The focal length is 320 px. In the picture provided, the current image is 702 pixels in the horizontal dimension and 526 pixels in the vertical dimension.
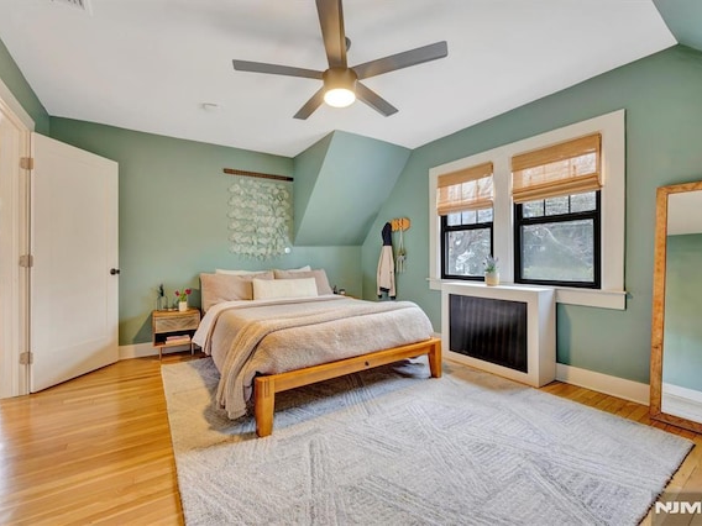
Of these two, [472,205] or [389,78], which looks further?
[472,205]

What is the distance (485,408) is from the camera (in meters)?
2.40

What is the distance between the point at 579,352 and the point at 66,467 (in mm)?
3702

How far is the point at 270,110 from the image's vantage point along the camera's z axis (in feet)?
10.1

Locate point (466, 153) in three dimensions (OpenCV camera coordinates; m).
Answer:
(1.31, -1.25, 3.73)

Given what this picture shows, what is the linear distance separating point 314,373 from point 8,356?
2.52 m

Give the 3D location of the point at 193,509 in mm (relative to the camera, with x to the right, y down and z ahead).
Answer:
(-689, 1074, 1358)

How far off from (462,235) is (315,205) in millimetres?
1924

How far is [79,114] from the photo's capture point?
122 inches

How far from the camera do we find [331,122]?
343cm

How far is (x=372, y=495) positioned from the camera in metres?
1.50

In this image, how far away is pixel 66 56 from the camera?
217cm

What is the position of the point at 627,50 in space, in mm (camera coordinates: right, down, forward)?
(1941, -1505, 2369)

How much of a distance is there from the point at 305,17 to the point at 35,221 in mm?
2706

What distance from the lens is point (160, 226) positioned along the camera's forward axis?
3.68 metres

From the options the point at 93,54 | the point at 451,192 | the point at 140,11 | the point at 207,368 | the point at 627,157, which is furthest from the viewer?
the point at 451,192

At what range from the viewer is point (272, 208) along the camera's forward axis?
4.42m

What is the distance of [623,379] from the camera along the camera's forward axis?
261 cm

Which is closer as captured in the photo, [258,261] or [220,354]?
[220,354]

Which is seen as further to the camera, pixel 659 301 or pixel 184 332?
pixel 184 332

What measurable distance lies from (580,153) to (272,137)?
3.08 meters

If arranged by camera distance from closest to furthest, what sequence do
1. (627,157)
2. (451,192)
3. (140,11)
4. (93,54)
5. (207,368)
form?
(140,11) < (93,54) < (627,157) < (207,368) < (451,192)

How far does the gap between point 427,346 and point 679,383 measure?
165 centimetres
